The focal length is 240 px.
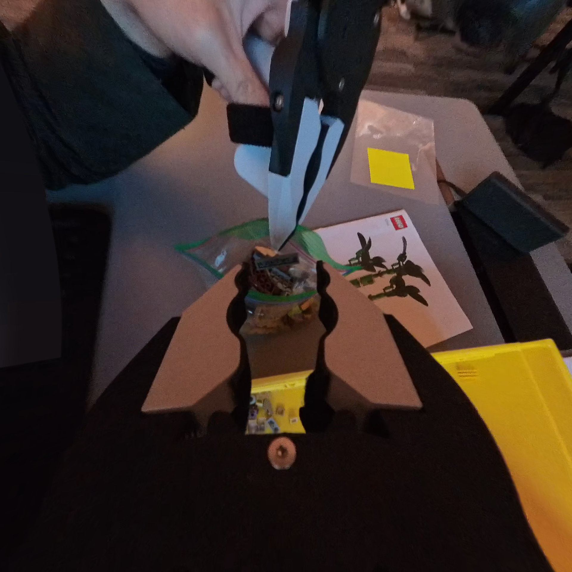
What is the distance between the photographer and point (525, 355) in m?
0.231

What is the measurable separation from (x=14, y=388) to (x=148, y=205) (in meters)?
0.229

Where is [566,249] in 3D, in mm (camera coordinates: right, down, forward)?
(1632, -214, 1397)

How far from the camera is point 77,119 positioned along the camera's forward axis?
0.213 m

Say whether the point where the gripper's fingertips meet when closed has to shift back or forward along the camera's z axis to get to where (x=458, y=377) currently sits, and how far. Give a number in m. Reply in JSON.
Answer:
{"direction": "forward", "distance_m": 0.143}

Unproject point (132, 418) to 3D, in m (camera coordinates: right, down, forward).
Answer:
(-0.038, 0.033, 0.060)

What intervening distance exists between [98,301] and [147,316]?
2.10 inches

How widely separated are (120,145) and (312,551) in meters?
0.317

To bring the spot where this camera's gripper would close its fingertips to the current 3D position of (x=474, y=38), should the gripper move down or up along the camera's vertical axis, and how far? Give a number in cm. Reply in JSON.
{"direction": "up", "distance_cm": 9.5}

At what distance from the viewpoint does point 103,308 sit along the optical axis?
0.263 m

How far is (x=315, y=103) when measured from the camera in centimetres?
13.8

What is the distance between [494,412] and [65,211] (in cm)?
53.1

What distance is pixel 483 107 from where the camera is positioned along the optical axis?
181.0 centimetres

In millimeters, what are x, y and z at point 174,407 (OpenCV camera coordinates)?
(-29, 32, 62)

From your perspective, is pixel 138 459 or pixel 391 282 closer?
pixel 138 459

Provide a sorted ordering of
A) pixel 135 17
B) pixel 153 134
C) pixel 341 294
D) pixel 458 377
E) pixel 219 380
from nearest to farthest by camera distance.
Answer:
pixel 219 380 < pixel 341 294 < pixel 135 17 < pixel 153 134 < pixel 458 377

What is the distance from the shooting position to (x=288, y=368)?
0.270m

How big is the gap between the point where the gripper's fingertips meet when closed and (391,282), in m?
0.229

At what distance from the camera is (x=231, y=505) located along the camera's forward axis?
0.043 meters

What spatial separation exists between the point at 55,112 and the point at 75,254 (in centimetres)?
13.1

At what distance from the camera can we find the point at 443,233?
376 mm

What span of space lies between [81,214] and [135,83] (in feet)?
0.560

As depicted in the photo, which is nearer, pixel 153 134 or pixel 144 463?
pixel 144 463

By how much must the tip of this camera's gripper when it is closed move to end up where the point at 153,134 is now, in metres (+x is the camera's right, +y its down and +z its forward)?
(-0.124, -0.131, 0.074)

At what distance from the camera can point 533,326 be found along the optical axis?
33.9cm

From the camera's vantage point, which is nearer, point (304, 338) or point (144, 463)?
point (144, 463)

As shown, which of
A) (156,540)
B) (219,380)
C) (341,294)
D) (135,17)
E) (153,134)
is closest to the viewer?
(156,540)
